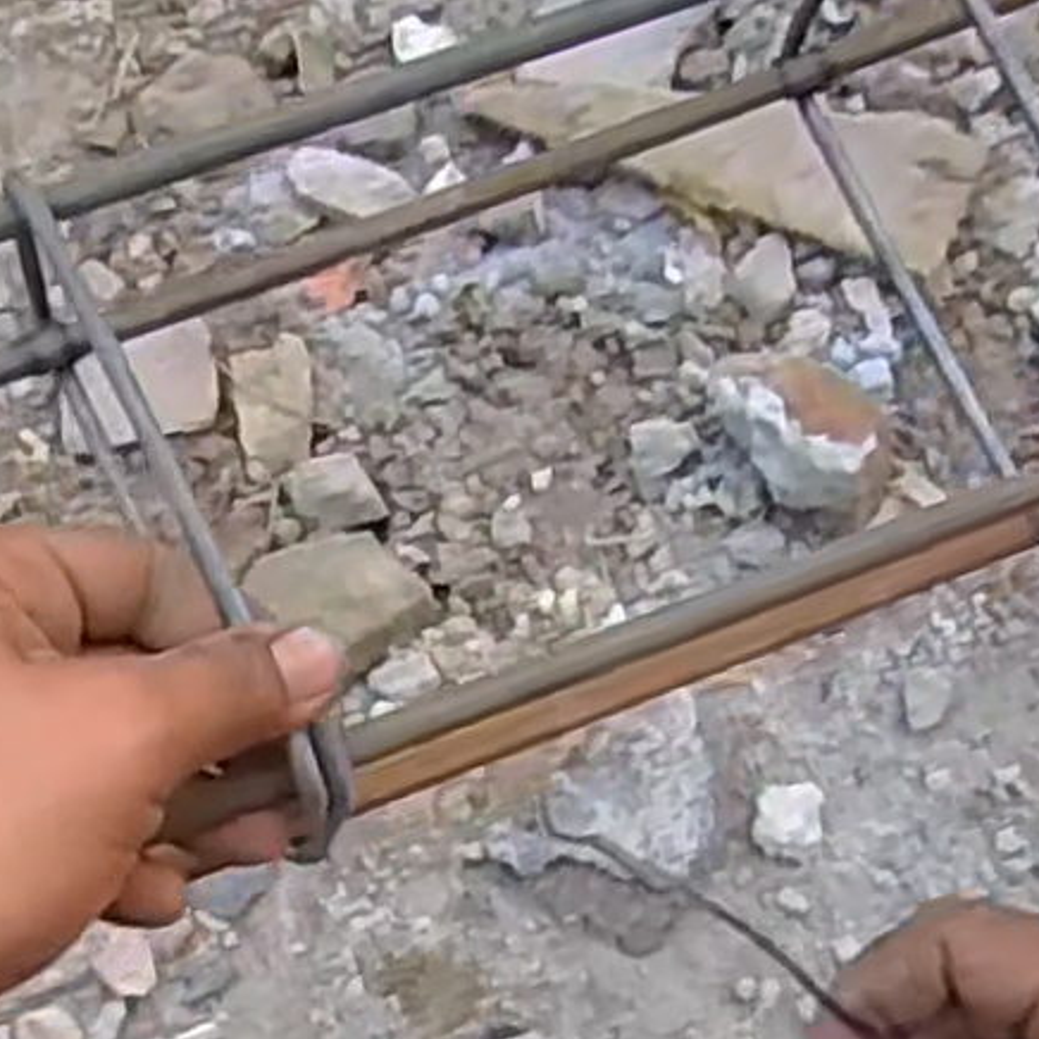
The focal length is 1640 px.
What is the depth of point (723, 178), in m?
0.598
